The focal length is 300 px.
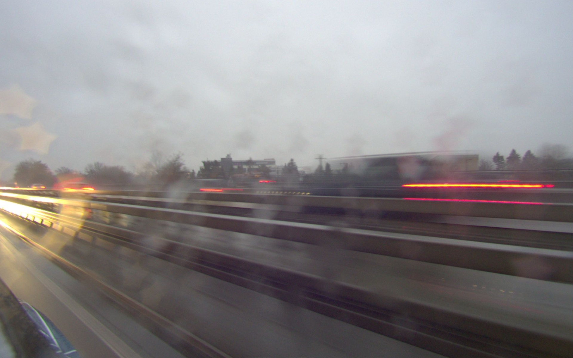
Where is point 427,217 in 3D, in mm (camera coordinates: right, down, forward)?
(1709, 455, 3500)

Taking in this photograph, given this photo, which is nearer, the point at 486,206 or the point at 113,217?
the point at 486,206

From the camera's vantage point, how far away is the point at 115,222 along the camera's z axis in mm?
8981

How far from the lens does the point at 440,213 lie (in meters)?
3.25

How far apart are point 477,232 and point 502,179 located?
1.92 meters

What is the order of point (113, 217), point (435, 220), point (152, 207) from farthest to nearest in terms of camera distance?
point (113, 217)
point (152, 207)
point (435, 220)

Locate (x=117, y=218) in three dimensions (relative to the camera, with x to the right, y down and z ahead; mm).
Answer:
(-5197, 1254, 9395)

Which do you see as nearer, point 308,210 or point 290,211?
point 308,210

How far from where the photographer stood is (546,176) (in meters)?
4.48

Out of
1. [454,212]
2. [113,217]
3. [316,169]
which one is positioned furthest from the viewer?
[113,217]

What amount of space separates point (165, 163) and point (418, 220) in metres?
71.5

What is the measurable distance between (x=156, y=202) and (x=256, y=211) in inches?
162

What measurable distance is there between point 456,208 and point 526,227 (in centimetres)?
69

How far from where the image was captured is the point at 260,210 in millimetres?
5523

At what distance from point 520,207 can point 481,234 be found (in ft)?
2.17

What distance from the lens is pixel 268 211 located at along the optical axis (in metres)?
5.50

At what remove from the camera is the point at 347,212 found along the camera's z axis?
166 inches

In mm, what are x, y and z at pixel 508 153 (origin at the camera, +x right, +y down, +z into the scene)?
(3617, -382, 4752)

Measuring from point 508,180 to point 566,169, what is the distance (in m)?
0.68

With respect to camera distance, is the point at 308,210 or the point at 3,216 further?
the point at 3,216

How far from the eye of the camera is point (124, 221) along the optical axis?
356 inches

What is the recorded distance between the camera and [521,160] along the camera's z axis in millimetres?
4600

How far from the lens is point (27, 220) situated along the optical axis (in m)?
11.8
